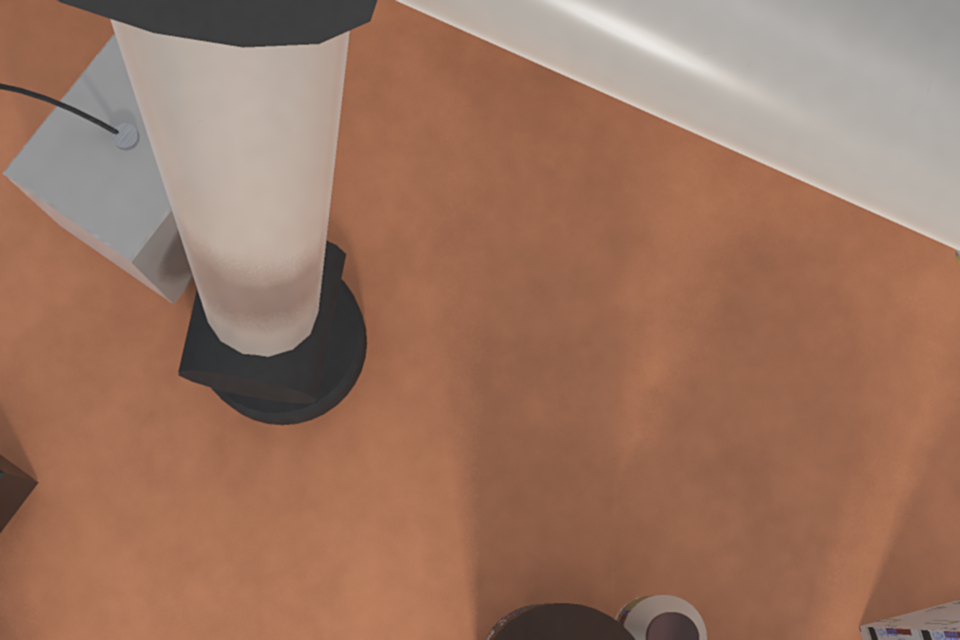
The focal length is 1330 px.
Question: the camera and the spot at pixel 827,55 more than 0.1 m apart?
A) Yes B) No
Answer: A

Question: the camera and the spot at pixel 359,81 more than 0.7 m apart?
A) No B) Yes
Answer: B

Question: the camera and the spot at pixel 857,555 more than 2 m apart?
A) No B) Yes
Answer: A

Question: the camera and the spot at pixel 67,70 more than 0.53 m apart?
A) Yes B) No
Answer: A

Question: the camera and the spot at pixel 728,241 more than 0.5 m apart?
A) No B) Yes
Answer: B

Question: the camera and the spot at pixel 96,201 more than 0.6 m apart?
A) Yes B) No
Answer: A

